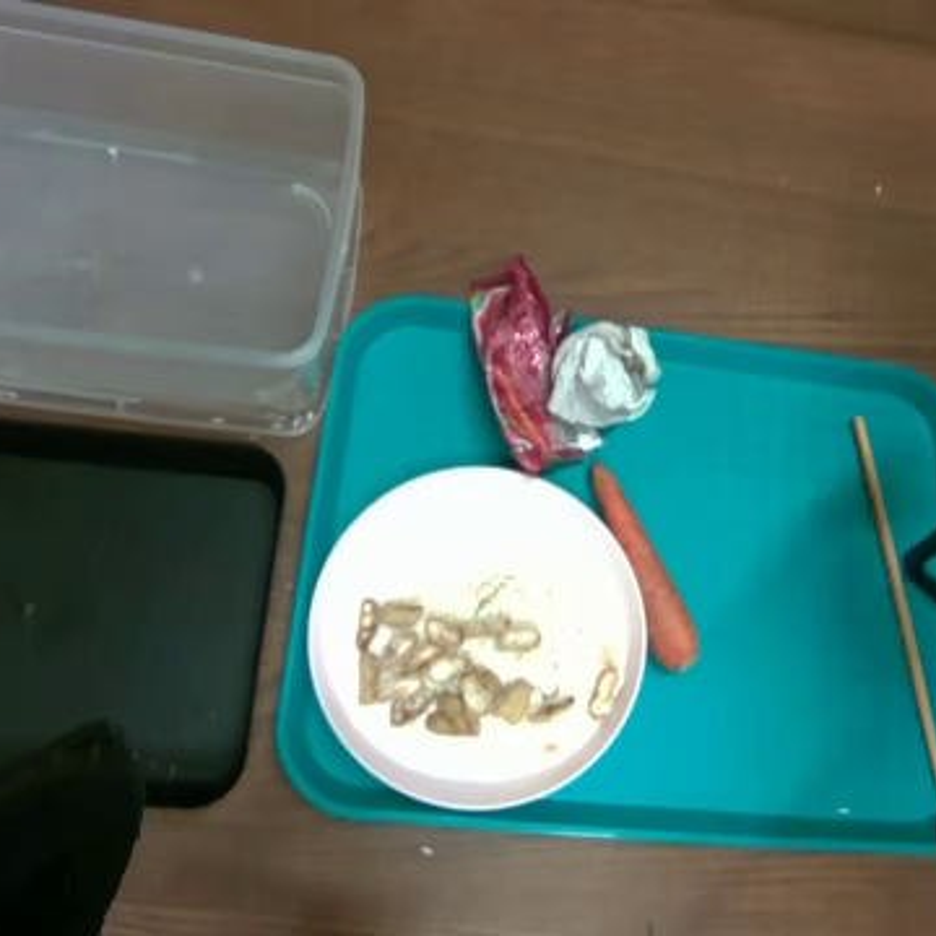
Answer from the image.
- what sideways move puts the gripper in line with the plate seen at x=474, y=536?
- 4.1 cm to the left.
- Measured only along the gripper's pointing direction, how far away from the fingertips is the plate?
- 35.4 cm.
